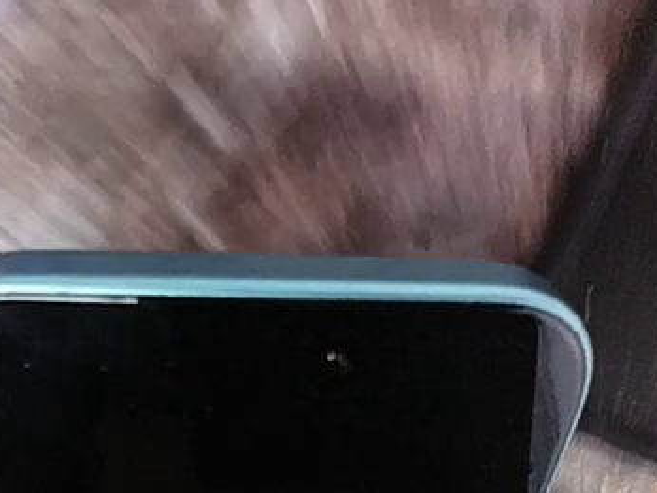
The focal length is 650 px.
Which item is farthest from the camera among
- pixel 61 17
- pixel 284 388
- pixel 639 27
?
pixel 639 27

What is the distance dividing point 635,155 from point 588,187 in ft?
0.040

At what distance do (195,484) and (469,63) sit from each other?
0.088 m

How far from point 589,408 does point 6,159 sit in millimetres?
125

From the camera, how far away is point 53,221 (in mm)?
106

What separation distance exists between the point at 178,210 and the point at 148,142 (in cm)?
1.3

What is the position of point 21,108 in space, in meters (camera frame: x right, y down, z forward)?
(-0.052, -0.025, 0.101)

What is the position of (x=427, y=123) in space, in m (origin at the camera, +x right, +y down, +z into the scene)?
(0.018, -0.022, 0.116)

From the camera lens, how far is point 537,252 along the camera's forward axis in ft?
0.411

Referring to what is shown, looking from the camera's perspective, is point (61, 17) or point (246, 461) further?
point (61, 17)

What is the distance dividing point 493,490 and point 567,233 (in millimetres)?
67

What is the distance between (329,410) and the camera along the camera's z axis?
0.204 feet

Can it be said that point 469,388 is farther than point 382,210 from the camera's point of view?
No

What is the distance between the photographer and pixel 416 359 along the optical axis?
0.061 m

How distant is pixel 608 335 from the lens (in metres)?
0.126

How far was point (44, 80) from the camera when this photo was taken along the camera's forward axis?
102mm

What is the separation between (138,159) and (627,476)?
0.133 metres

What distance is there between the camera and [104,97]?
0.342 ft

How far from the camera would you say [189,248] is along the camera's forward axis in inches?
4.39

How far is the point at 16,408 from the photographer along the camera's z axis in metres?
0.058

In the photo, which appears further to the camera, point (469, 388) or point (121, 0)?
point (121, 0)

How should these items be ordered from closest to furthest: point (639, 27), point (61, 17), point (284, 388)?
1. point (284, 388)
2. point (61, 17)
3. point (639, 27)

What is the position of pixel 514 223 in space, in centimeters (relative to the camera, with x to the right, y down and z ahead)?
(3.6, -0.5, 12.3)
